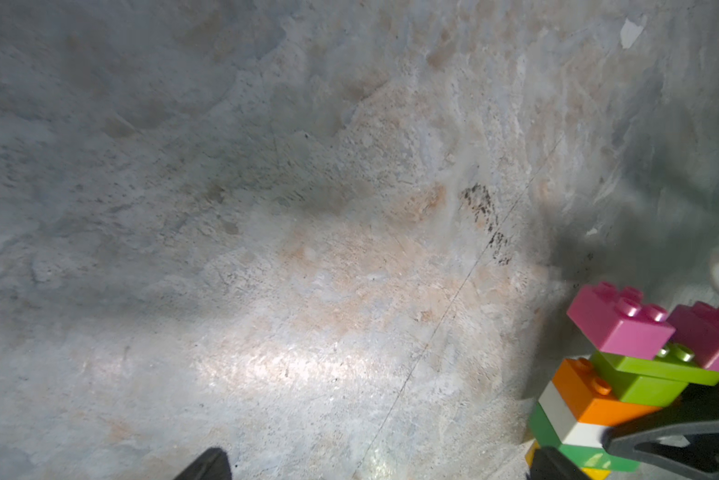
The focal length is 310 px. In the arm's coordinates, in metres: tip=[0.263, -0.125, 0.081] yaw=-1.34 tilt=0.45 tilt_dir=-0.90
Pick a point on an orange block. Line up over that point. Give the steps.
Orange block: pixel (585, 412)
Going straight down, the gripper lands at: (323, 350)
Gap right in the image ≈ 0.144 m
Gap up in the image ≈ -0.045 m
Image right, in the arm's axes = (cos(yaw), sin(yaw)) = (cos(-1.34), sin(-1.34)) = (0.229, -0.973)
Image up, in the arm's axes = (-sin(yaw), cos(yaw)) = (0.973, 0.229)
Move = gap right * image right + gap up * image up = 0.144 * (0.229, -0.973) + (-0.045) * (0.973, 0.229) = (-0.011, -0.150) m
New position = tip + move = (0.263, -0.125) + (-0.011, -0.150) = (0.252, -0.275) m
Distance to move = sqrt((-0.011)^2 + (-0.150)^2) = 0.150 m
Lined up already (within 0.02 m)? 0.150 >= 0.02, so no
